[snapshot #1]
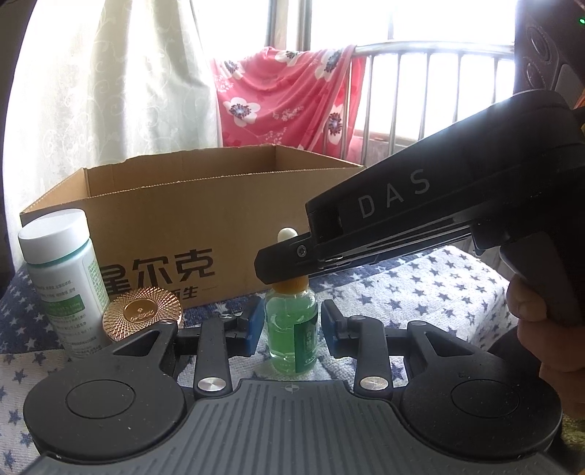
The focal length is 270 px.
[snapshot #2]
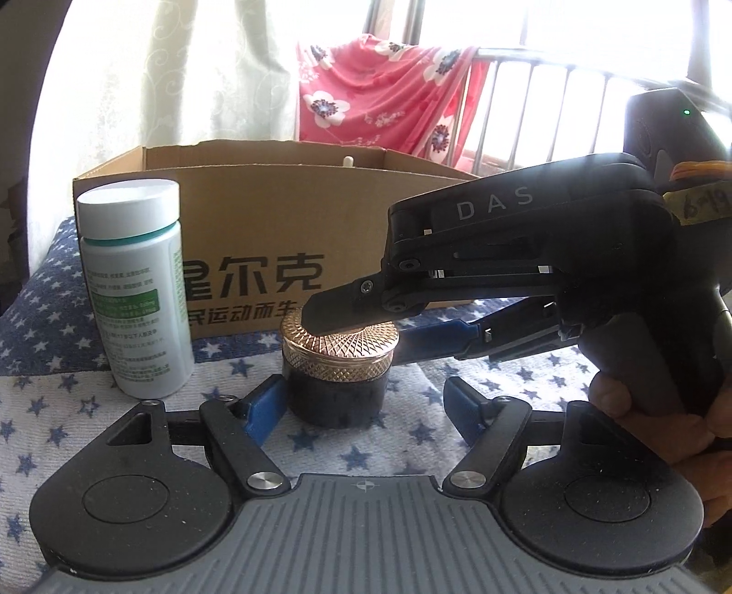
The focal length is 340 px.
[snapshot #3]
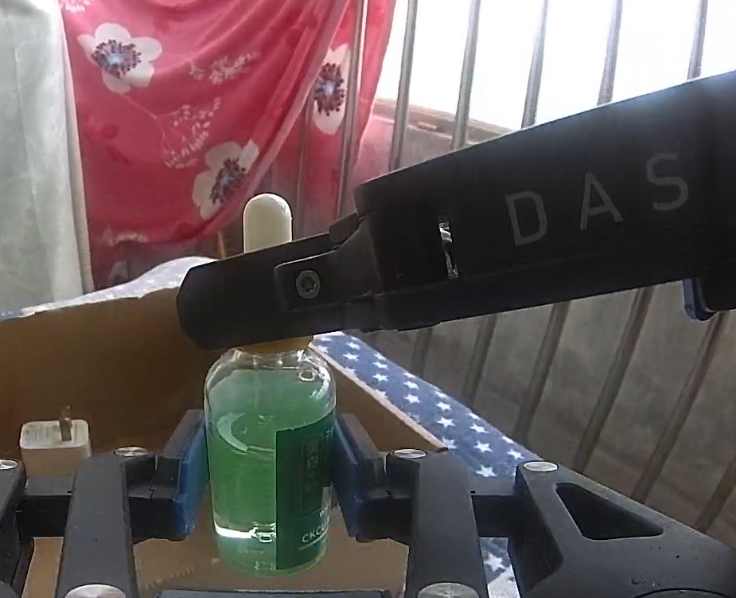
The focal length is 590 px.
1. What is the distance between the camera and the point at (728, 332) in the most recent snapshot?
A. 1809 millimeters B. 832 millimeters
B.
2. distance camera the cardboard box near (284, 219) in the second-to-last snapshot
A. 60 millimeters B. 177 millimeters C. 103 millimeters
B.
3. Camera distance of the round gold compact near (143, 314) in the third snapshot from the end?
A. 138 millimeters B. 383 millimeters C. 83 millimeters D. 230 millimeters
A.
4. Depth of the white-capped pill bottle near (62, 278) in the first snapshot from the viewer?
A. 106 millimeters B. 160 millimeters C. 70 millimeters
A.
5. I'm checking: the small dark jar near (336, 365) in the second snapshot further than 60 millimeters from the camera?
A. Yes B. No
A.
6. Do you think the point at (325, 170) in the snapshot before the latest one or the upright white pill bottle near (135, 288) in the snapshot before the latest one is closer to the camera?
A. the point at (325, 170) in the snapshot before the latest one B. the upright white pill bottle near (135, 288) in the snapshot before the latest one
B.
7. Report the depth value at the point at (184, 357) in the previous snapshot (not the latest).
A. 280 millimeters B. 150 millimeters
B.
